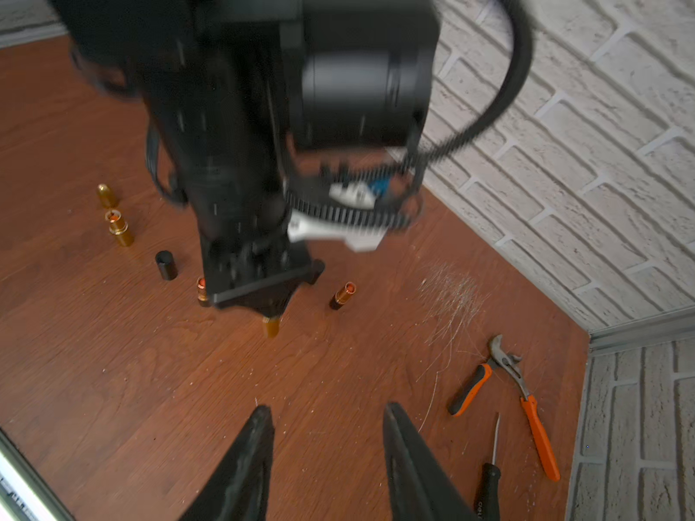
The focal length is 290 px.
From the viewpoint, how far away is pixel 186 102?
105mm

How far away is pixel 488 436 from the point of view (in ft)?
1.526

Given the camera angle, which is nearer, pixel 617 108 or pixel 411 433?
pixel 411 433

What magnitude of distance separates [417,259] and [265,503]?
50.1cm

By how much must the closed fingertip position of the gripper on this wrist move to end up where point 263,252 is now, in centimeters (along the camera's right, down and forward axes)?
(-4.4, -5.4, 7.0)

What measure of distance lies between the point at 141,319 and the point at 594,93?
701 millimetres

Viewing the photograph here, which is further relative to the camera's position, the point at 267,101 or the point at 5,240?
the point at 5,240

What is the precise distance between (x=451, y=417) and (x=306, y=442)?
228mm

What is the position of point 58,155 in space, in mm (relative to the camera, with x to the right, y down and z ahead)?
(-408, -138, 388)

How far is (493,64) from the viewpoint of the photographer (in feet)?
1.642

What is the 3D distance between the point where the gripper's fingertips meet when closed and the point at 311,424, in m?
0.321

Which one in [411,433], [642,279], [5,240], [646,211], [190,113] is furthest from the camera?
[642,279]

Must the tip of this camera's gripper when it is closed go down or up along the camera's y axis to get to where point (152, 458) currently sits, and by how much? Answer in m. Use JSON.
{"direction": "down", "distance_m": 0.148}

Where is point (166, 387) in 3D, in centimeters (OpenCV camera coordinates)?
(-21.2, 13.9, 33.2)

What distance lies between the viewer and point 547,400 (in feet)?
1.760

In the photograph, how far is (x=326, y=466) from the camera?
1.200 feet

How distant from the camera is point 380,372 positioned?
44.0 cm

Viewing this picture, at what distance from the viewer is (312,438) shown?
37.2cm

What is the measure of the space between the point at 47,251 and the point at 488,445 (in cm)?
65.4

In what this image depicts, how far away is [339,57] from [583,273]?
0.715 meters

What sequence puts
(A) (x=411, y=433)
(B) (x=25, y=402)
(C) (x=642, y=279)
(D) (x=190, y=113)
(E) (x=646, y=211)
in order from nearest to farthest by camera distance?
(A) (x=411, y=433), (D) (x=190, y=113), (B) (x=25, y=402), (E) (x=646, y=211), (C) (x=642, y=279)

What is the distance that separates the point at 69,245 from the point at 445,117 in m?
0.644

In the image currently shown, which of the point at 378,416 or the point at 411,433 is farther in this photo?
the point at 378,416

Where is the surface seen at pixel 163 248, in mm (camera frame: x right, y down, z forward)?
(-256, -15, 393)

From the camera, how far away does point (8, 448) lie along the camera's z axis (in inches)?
10.50

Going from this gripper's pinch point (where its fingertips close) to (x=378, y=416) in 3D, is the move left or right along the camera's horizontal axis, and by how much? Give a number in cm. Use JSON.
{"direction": "right", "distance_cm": 4.7}

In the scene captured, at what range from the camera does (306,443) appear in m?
0.367
